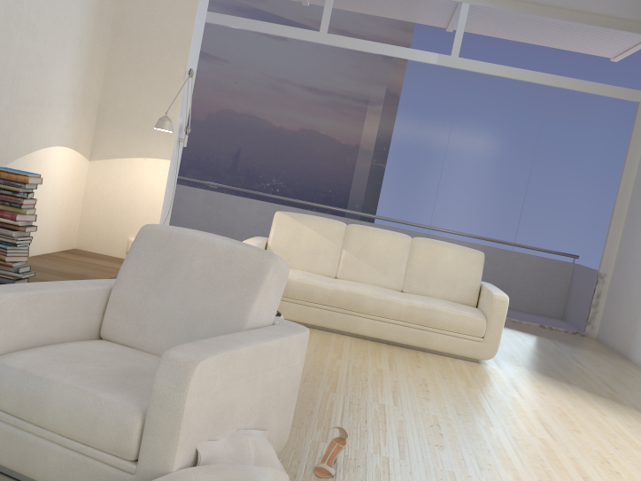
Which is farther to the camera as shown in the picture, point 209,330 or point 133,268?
point 133,268

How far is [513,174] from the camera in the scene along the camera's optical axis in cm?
919

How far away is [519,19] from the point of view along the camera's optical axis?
944cm

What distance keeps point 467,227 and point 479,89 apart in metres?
1.59

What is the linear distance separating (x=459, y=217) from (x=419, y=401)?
493 cm

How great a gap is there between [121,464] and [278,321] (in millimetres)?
896

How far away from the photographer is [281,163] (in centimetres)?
1505

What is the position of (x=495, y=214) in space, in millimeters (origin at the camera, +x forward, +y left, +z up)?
(9219, -2034, 296)

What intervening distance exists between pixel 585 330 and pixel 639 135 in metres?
2.31

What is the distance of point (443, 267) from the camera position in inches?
265

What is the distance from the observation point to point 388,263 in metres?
6.73

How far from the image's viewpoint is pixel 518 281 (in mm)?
9250

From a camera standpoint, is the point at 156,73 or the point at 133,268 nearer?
the point at 133,268

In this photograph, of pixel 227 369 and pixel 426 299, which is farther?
pixel 426 299

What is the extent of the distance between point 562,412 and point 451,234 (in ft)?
14.3

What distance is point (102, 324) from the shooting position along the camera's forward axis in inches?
119

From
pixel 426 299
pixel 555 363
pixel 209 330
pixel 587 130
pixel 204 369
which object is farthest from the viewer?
pixel 587 130

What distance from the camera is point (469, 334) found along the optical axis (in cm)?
616

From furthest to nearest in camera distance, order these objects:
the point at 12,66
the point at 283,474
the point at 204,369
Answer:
the point at 12,66 → the point at 283,474 → the point at 204,369

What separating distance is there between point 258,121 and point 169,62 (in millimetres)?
7878

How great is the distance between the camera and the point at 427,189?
9.26 metres

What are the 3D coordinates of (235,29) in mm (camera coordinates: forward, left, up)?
(14005, 1500, 3728)

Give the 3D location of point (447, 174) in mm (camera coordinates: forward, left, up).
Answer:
(9233, -1480, 772)
